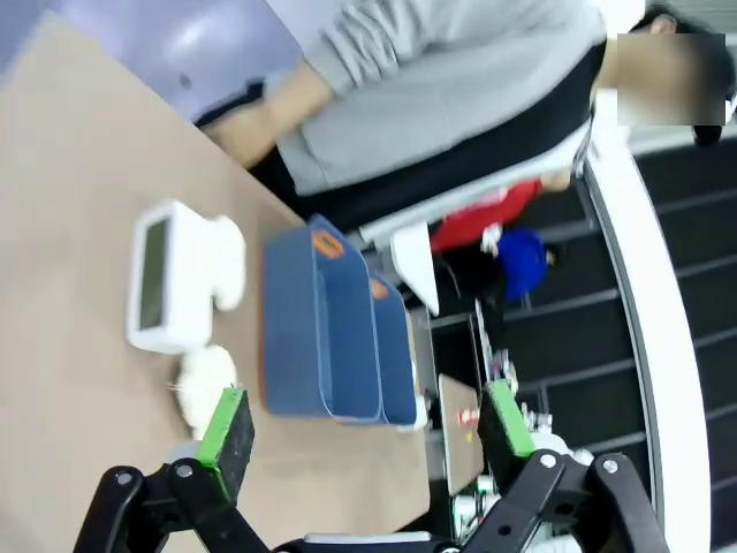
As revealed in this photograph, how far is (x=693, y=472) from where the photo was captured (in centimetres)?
304.3

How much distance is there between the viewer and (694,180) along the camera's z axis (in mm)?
3871

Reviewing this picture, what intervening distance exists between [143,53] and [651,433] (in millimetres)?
5206

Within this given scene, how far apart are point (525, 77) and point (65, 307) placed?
2.194 ft

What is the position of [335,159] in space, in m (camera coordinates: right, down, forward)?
(-0.055, -0.210, 0.691)

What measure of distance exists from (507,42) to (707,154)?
5366 millimetres

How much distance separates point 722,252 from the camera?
3.526 metres

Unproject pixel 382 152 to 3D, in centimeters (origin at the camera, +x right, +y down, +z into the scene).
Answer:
(2.5, -21.8, 67.8)

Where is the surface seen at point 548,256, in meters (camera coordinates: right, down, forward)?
(1.502, -0.219, 3.251)

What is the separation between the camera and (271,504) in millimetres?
483

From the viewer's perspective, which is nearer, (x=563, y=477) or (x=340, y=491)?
(x=563, y=477)

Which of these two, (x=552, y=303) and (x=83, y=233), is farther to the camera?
(x=552, y=303)

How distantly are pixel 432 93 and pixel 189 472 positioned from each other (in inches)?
25.01

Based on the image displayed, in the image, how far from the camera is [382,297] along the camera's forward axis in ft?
2.902

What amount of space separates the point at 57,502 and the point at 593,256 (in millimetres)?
5213

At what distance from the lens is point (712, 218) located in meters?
3.674

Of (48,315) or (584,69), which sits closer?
(48,315)

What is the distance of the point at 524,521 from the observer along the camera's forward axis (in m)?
0.075

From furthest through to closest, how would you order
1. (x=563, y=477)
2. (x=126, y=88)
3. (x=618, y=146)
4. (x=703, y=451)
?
(x=618, y=146) > (x=703, y=451) > (x=126, y=88) > (x=563, y=477)

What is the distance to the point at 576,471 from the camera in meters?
0.094

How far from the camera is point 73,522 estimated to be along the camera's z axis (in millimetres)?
238

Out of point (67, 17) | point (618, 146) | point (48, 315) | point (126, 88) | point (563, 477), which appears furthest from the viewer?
point (618, 146)

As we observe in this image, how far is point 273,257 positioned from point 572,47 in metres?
0.568
